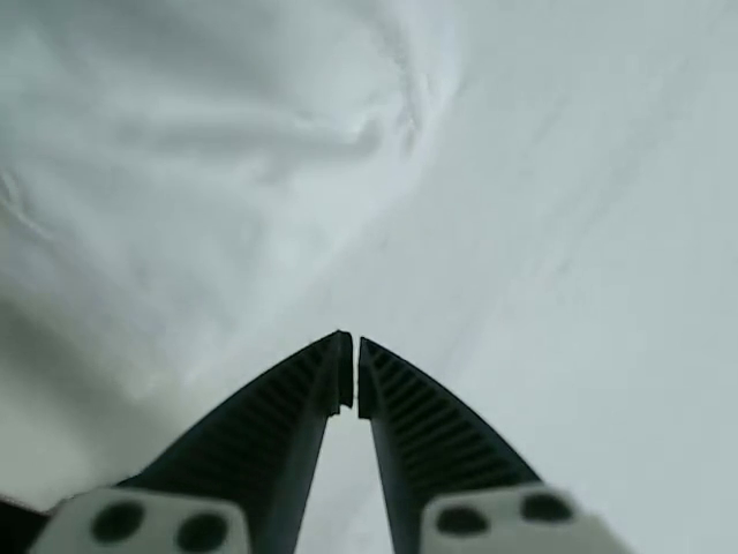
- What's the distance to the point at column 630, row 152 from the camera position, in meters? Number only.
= 0.214
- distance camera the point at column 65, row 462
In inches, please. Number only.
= 10.3
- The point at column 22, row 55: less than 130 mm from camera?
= No
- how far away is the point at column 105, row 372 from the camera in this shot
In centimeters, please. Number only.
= 24.4
